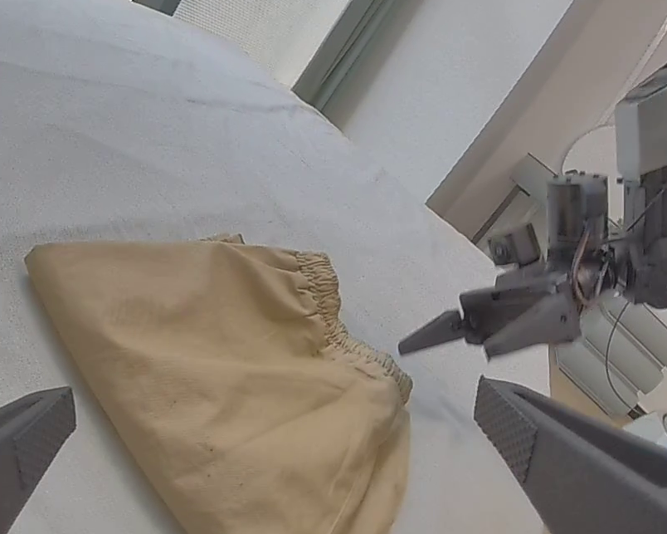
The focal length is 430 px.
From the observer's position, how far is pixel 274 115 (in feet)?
3.147

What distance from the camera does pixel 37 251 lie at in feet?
0.767

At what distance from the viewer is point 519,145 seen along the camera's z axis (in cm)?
248.7

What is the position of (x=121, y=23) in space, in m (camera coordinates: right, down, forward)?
(-0.476, -0.541, 0.793)

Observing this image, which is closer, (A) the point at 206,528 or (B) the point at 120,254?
(A) the point at 206,528

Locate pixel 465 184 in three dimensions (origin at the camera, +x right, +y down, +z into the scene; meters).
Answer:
(0.807, -0.474, 2.552)

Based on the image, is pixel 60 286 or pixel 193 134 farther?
pixel 193 134

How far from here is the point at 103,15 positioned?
2.494 ft

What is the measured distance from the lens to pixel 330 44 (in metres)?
1.886

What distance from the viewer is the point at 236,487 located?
0.209 m

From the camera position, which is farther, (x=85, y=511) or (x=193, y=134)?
(x=193, y=134)

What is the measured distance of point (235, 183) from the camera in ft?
1.781

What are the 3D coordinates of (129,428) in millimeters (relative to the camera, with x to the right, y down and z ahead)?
(-103, 89, 208)

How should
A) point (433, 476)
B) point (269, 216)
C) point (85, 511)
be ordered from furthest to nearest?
point (269, 216) > point (433, 476) > point (85, 511)

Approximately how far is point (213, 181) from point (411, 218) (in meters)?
0.566

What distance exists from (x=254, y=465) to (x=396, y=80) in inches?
82.85

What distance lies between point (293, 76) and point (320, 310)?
1970mm

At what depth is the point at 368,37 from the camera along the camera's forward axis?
193.3cm

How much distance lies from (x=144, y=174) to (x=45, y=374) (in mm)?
267

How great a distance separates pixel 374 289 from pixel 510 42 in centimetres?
181.1

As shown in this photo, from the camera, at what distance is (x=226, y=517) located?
0.645ft

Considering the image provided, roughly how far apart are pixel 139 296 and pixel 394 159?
1994 millimetres

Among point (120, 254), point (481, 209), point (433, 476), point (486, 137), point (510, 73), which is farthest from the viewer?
point (481, 209)
